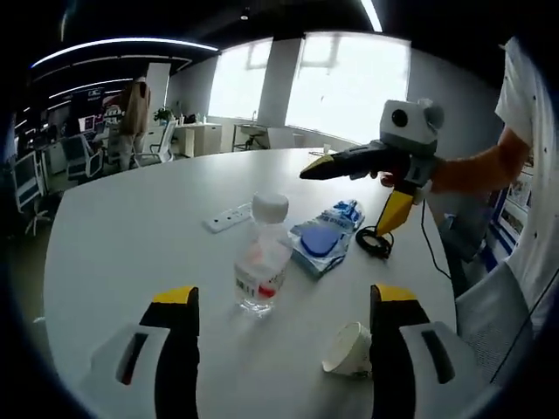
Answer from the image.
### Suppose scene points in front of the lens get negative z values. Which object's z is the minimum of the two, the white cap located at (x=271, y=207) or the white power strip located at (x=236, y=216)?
The white power strip

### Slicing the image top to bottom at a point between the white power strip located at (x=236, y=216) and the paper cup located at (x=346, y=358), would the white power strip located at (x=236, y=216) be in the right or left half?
Left

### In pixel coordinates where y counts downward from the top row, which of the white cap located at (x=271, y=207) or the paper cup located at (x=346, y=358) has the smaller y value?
The white cap

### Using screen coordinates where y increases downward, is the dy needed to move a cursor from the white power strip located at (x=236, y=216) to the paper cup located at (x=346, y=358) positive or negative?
Positive

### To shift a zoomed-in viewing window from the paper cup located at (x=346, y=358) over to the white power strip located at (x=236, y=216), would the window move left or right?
Left

